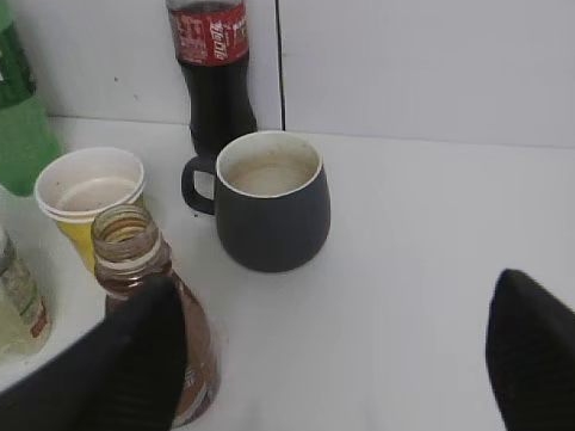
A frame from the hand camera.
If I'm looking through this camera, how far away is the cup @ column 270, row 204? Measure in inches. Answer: Its depth is about 15.7 inches.
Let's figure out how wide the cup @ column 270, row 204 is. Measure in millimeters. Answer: 89 millimeters
